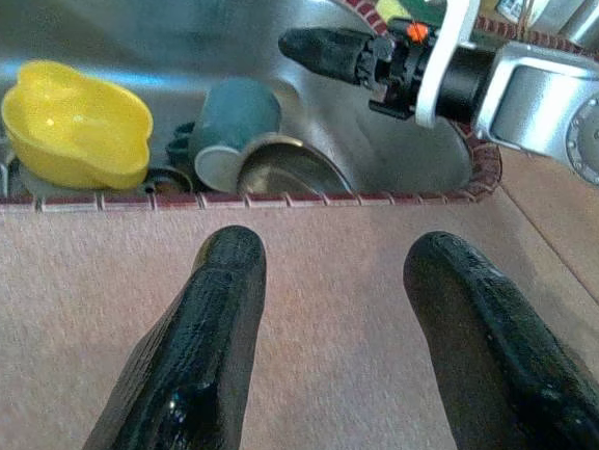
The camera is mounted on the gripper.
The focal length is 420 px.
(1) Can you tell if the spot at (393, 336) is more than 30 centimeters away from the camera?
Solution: no
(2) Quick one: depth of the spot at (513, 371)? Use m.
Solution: 0.06
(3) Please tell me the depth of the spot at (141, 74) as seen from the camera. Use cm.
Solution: 45
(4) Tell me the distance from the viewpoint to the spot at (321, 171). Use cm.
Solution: 37
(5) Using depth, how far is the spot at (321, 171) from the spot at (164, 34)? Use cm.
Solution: 23
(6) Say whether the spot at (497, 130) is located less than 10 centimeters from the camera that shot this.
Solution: no
